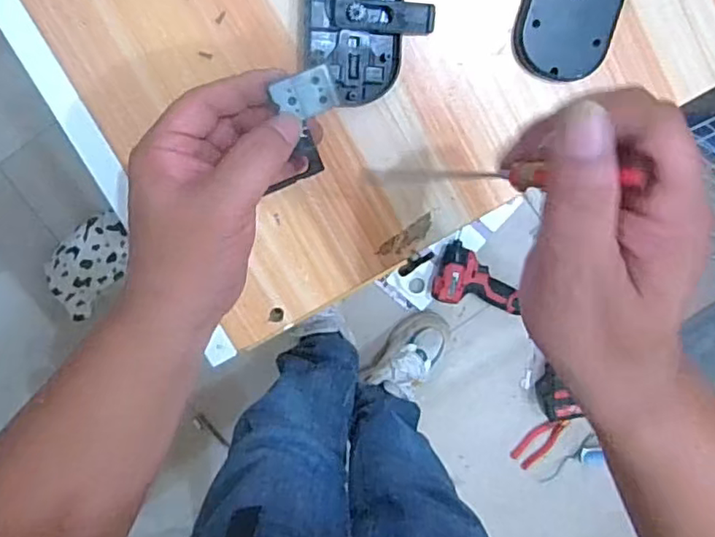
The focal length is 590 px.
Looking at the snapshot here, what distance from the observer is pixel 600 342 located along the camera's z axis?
0.763ft

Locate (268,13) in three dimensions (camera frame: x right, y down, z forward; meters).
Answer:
(-0.058, -0.168, 0.362)

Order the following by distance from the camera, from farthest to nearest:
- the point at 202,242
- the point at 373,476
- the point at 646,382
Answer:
the point at 373,476
the point at 202,242
the point at 646,382

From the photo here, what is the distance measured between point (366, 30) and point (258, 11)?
72 mm

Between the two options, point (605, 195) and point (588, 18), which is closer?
point (605, 195)

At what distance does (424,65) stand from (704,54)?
196mm

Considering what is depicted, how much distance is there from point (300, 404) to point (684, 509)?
0.69 m

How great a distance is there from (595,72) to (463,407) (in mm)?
1008

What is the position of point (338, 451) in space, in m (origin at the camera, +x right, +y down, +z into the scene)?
(-0.027, 0.247, 0.873)

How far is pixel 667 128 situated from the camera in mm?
211

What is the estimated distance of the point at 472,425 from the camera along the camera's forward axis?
1299mm

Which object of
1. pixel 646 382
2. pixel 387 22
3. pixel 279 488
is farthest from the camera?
pixel 279 488

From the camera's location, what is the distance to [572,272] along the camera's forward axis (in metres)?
0.22

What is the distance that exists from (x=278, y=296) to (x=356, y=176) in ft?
0.33

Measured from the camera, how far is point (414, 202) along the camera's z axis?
404mm

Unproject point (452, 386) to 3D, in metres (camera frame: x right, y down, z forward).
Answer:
(0.200, 0.236, 1.288)

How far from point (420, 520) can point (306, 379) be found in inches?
10.83

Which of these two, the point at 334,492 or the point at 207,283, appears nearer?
the point at 207,283

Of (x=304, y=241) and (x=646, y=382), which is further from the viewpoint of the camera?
(x=304, y=241)

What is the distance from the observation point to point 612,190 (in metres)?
0.21

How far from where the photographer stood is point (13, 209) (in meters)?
1.16

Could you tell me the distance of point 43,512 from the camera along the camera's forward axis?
0.936ft

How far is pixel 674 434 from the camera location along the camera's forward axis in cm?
25.6
